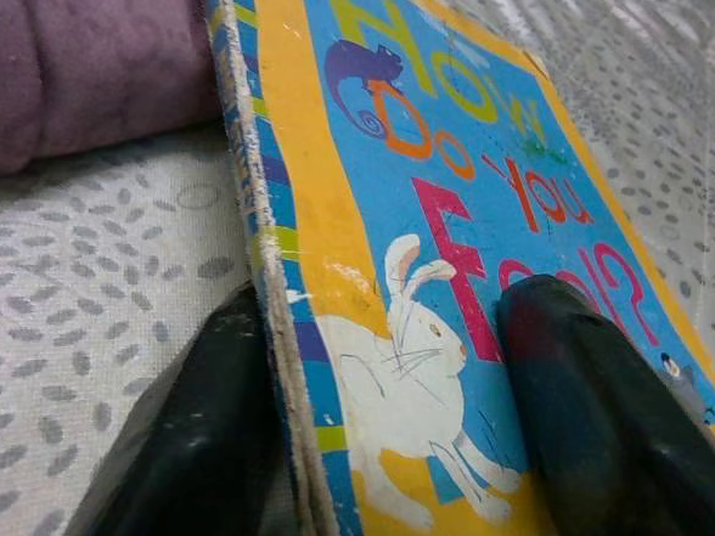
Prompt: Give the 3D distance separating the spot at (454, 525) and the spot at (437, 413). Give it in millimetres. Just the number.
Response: 16

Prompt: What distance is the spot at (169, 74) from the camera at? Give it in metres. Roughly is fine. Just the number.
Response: 0.11

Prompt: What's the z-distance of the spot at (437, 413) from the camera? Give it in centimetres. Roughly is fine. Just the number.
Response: 8

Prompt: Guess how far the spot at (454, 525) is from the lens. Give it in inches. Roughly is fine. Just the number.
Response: 3

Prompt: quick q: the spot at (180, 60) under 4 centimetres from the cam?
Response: No.

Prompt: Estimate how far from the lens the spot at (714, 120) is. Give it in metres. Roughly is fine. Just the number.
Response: 0.28

